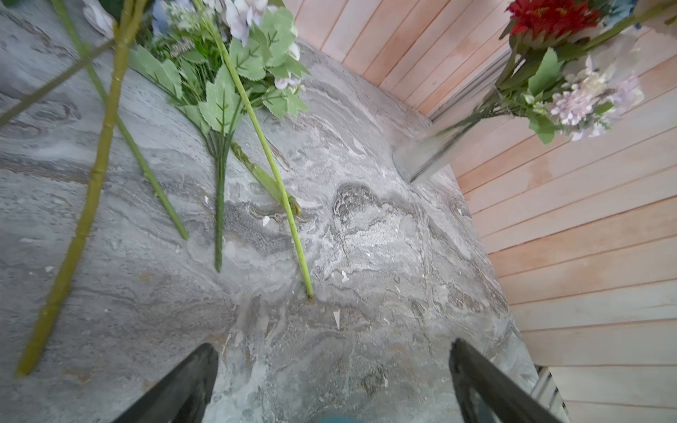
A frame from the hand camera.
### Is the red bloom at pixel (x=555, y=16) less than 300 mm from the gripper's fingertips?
no

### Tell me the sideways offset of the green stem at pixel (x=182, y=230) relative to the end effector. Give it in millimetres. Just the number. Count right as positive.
-128

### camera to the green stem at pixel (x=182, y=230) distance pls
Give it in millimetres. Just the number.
207

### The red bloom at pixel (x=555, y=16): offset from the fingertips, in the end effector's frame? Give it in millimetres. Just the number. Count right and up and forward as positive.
(261, 159, 274)

